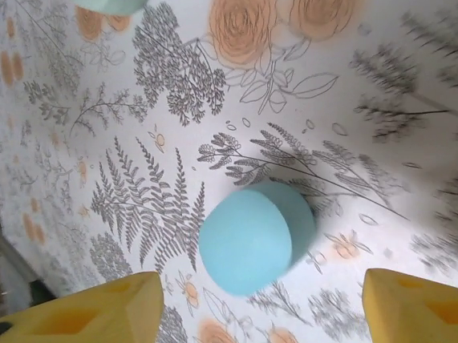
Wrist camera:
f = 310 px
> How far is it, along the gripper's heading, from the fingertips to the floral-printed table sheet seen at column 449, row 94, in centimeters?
2.9 cm
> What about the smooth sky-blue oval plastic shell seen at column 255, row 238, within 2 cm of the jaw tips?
No
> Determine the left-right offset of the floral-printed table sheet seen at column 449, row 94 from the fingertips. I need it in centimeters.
Right: 5.9 cm
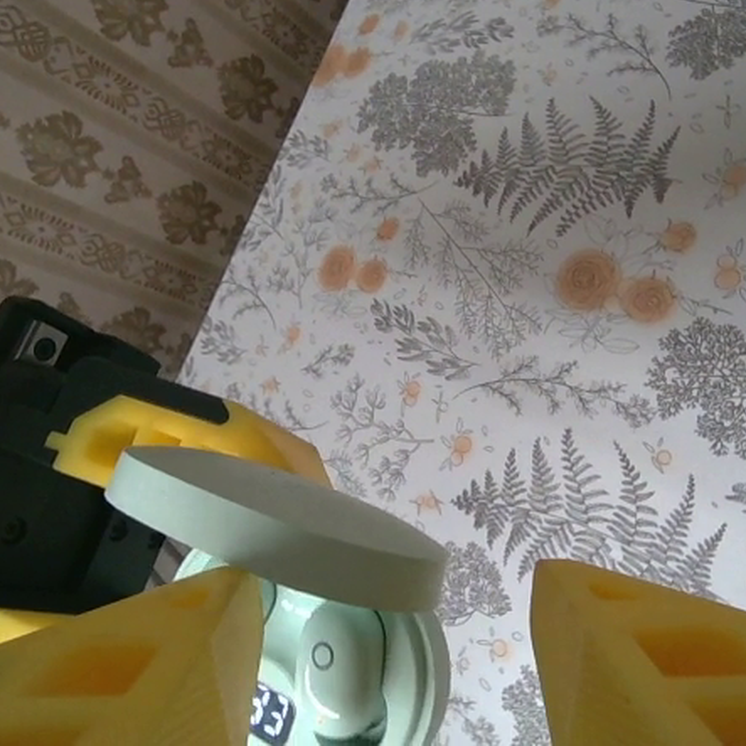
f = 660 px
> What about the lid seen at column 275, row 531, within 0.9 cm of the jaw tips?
No
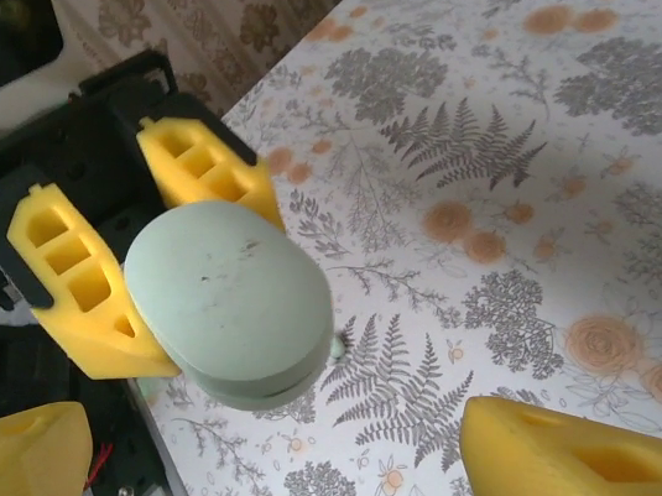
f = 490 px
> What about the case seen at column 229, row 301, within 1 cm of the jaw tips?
No
